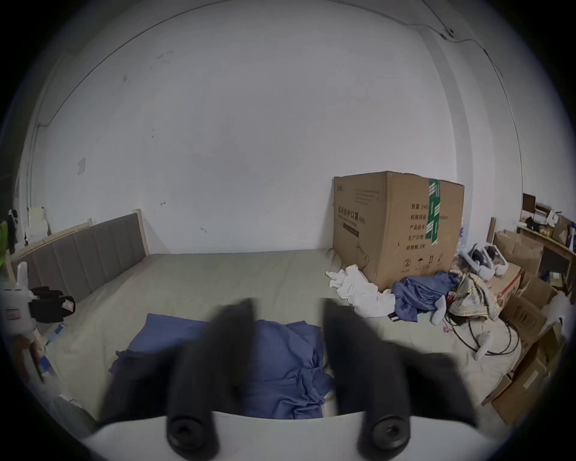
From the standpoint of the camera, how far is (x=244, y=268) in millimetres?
912

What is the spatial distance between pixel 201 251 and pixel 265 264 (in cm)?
56.3

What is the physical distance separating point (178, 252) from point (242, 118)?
3.580ft

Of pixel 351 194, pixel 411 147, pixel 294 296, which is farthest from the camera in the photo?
pixel 411 147

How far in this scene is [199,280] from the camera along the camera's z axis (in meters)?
0.769

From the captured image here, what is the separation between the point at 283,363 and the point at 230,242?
3.104ft

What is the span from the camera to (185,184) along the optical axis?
41.04 inches

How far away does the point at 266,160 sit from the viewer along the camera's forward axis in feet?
3.416

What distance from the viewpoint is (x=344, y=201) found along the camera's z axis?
3.051 ft

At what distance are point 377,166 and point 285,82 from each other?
0.900 meters

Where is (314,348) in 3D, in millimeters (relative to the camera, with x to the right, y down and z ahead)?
(70, 311, 380)

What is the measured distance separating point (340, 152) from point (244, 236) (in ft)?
2.884

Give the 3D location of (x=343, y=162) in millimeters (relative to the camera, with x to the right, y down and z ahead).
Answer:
(379, -471, 1067)

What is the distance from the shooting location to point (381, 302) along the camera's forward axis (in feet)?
1.712

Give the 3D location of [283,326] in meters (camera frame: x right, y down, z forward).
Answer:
(-0.013, 0.277, 0.445)

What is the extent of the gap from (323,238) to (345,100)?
102.9 cm

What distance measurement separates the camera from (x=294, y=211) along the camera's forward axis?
1.139m

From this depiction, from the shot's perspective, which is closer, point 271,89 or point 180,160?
point 271,89

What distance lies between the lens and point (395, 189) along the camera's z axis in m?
0.512

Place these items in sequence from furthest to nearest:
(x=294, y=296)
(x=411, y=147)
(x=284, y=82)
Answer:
(x=411, y=147), (x=284, y=82), (x=294, y=296)

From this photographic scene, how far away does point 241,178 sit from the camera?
1.060 m

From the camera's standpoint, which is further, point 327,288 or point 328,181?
point 328,181

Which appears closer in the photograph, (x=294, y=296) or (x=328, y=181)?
(x=294, y=296)
